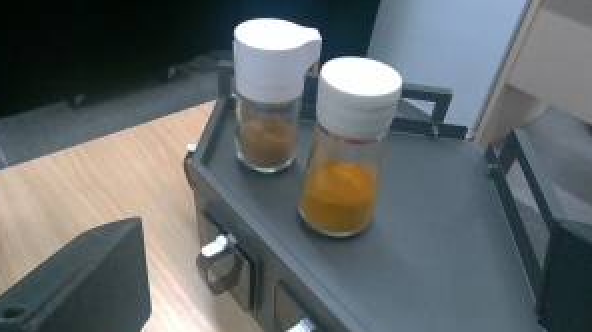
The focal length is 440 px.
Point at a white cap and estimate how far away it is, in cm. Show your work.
Position in the image: (359, 81)
Edges: (319, 91), (396, 104)
Apparent size = sqrt((396 - 319)^2 + (104 - 91)^2) = 78 px
True size ≈ 5.7 cm
Depth = focal length * true size / apparent size = 440 * 5.7 / 78 = 32.2 cm
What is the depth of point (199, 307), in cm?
47.9
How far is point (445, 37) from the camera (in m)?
1.67
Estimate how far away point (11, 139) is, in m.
1.74
